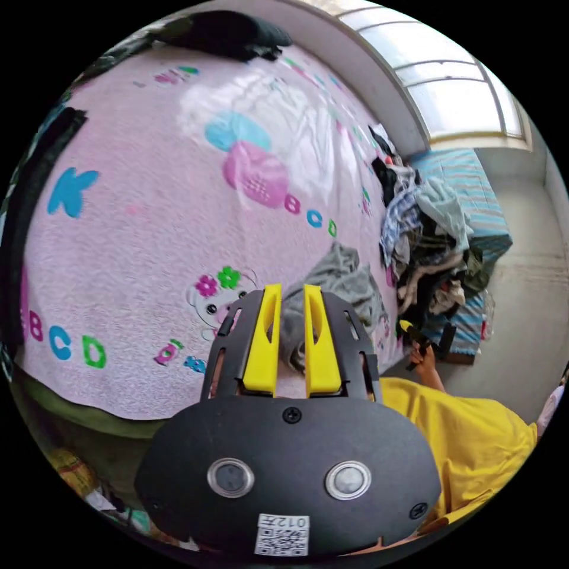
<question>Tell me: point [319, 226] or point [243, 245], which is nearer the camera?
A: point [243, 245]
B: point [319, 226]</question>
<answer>A</answer>
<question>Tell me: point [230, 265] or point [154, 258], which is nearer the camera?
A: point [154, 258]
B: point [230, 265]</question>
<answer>A</answer>
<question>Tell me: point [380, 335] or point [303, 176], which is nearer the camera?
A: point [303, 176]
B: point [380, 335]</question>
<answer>A</answer>
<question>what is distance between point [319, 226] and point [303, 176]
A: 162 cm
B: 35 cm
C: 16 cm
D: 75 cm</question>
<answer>C</answer>
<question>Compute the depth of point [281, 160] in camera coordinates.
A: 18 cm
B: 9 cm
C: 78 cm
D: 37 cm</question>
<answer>D</answer>
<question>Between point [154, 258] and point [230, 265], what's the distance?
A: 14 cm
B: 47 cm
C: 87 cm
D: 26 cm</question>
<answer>A</answer>
